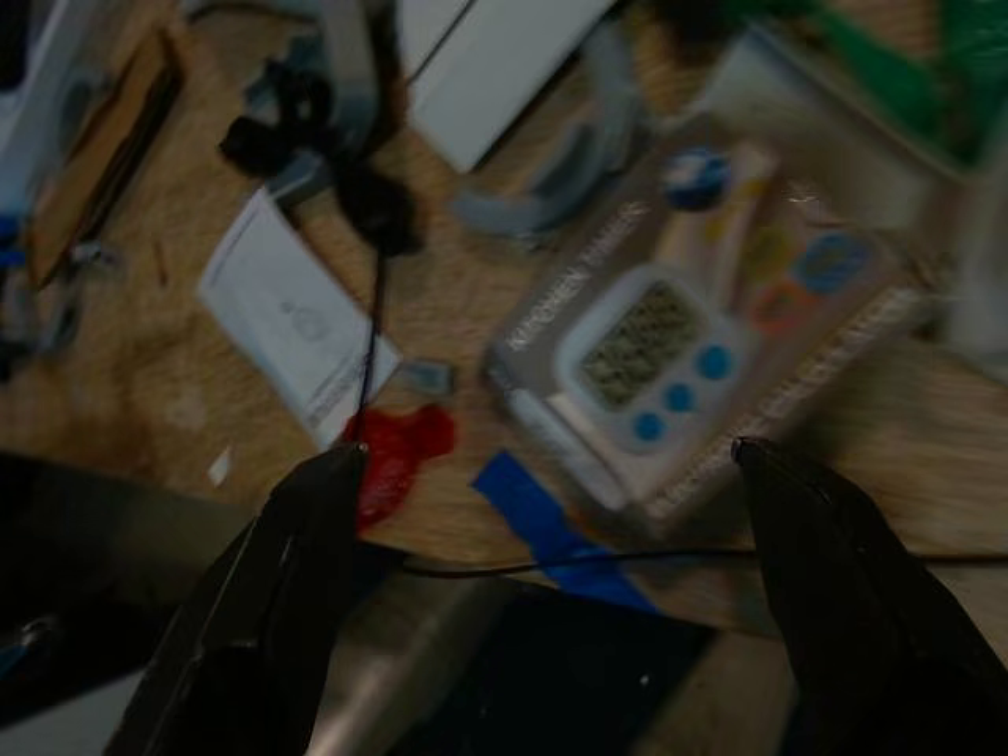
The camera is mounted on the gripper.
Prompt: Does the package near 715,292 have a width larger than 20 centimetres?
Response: Nope

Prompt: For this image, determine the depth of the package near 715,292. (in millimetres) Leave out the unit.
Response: 129

